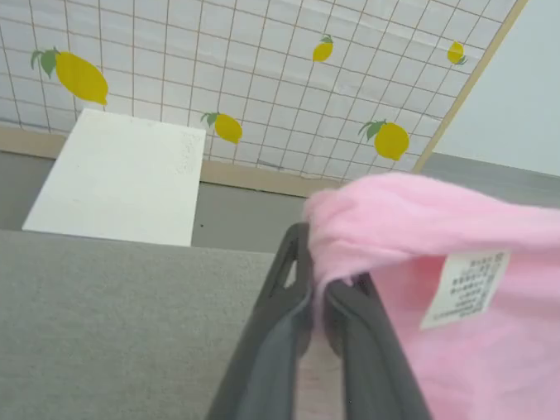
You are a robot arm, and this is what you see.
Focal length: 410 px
**Question:** Along the viewing direction, how far away is the lemon-patterned grid wall seen at (107, 23)? No need to be exact.
**Answer:** 63 centimetres.

**Question:** What is the depth value of the white box seen at (119, 178)? No need to be exact.
**Answer:** 66 centimetres.

**Question:** How far is the surface at (66, 55) from me, looking through this camera? No need to be exact.
**Answer:** 67 centimetres.

**Question:** I want the one farther from the camera, the surface at (122, 184) or the surface at (231, 188).
**Answer:** The surface at (231, 188).

